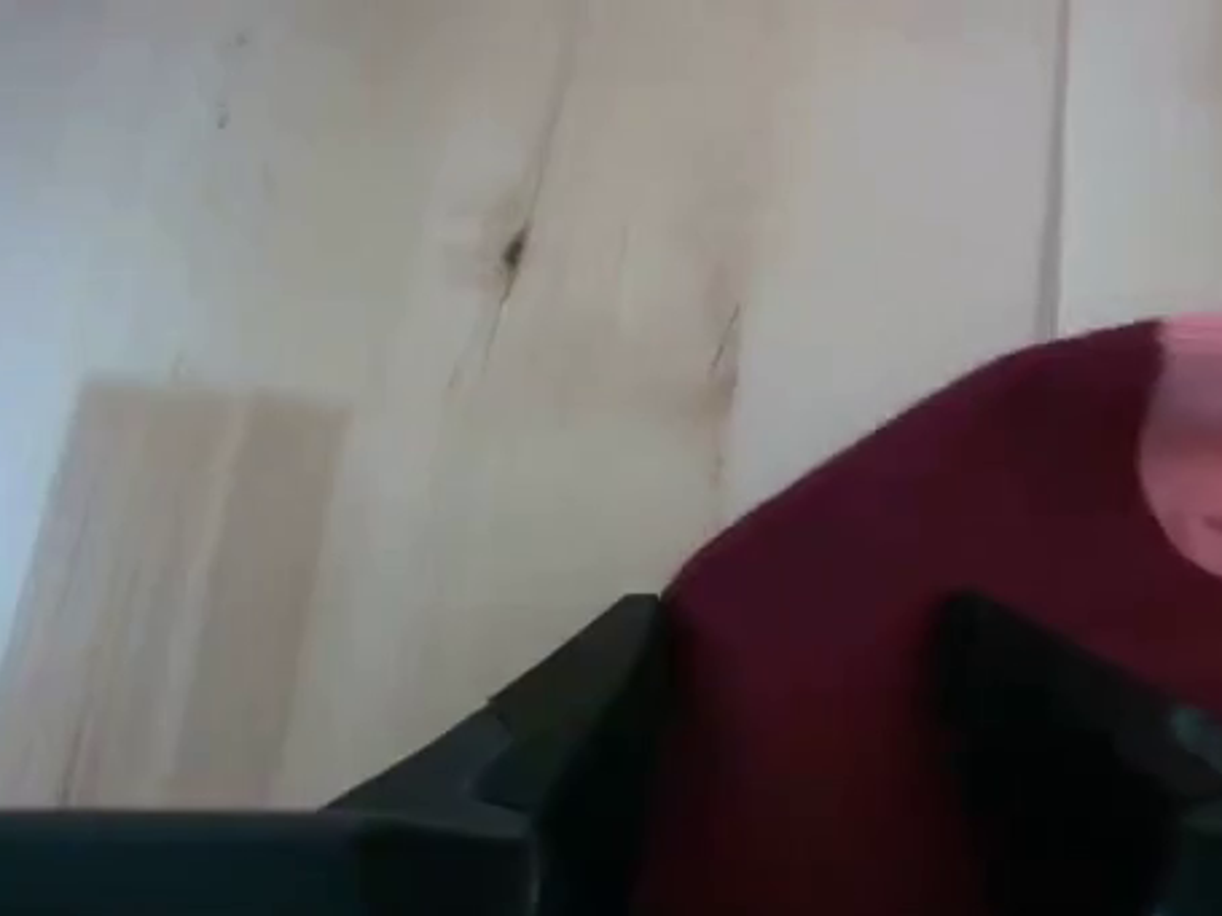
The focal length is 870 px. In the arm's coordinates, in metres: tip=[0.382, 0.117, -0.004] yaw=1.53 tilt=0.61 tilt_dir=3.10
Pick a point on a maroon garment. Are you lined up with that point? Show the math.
Maroon garment: at (815, 860)
Spot straight below the gripper: (799, 637)
Offset right in the image ≈ 0.001 m
Offset up in the image ≈ -0.026 m
Image right, in the arm's axes = (cos(yaw), sin(yaw)) = (cos(1.53), sin(1.53)) = (0.041, 0.999)
Image up, in the arm's axes = (-sin(yaw), cos(yaw)) = (-0.999, 0.041)
Move = offset right × image right + offset up × image up = 0.001 × (0.041, 0.999) + (-0.026) × (-0.999, 0.041) = (0.026, 0.000) m
Target = tip + move = (0.382, 0.117) + (0.026, 0.000) = (0.408, 0.117) m
Length of the move = √(0.026² + 0.000²) = 0.026 m
Lined up (within 0.02 m)? 0.026 ≥ 0.02, so no
